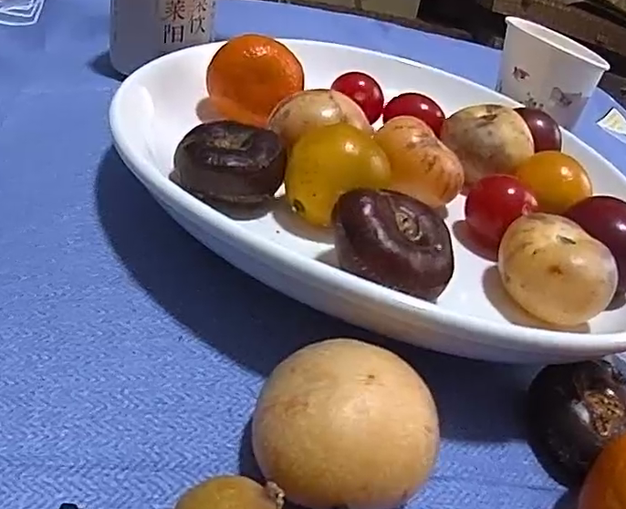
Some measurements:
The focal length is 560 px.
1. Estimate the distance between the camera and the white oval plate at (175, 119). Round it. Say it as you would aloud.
Twenty-four centimetres
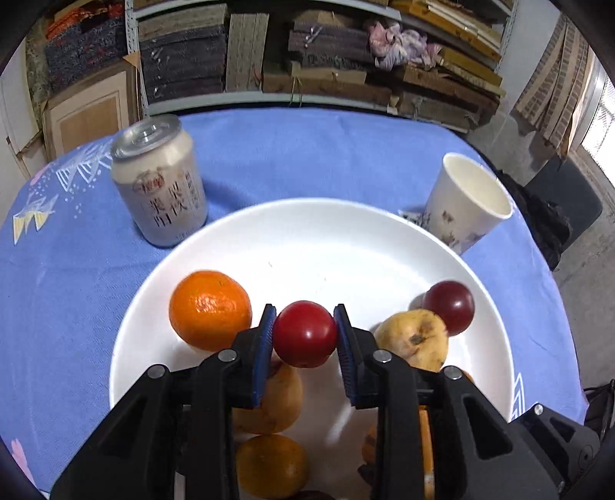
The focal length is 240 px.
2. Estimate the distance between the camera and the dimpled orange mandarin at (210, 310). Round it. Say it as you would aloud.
Ten centimetres
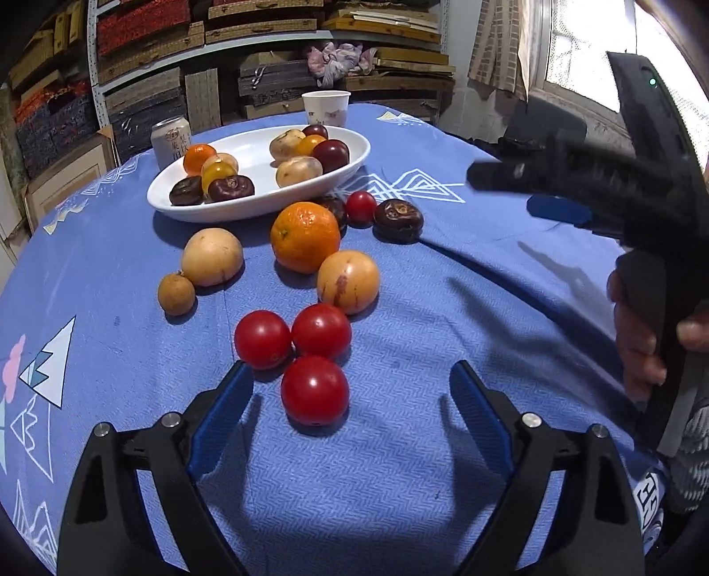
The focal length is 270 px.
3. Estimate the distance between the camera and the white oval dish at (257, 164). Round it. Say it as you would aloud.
Thirty-one centimetres
